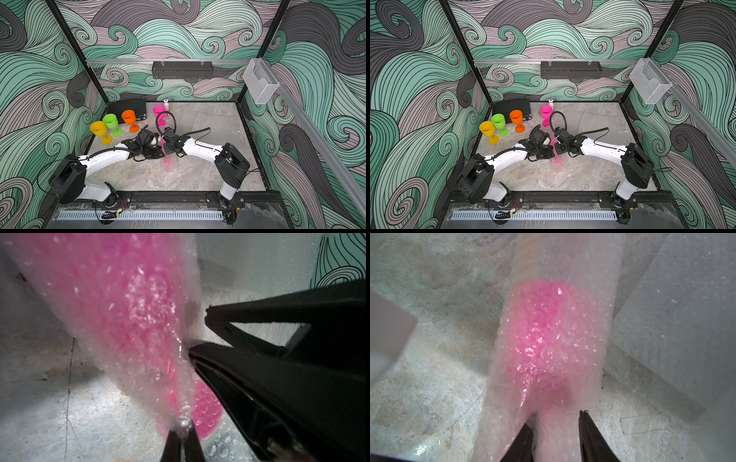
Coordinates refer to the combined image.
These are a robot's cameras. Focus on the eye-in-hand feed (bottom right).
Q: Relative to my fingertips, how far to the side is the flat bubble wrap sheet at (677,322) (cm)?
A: 14.1 centimeters to the right.
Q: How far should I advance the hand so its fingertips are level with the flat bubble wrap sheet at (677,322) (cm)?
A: 8.5 centimeters from the fingertips.
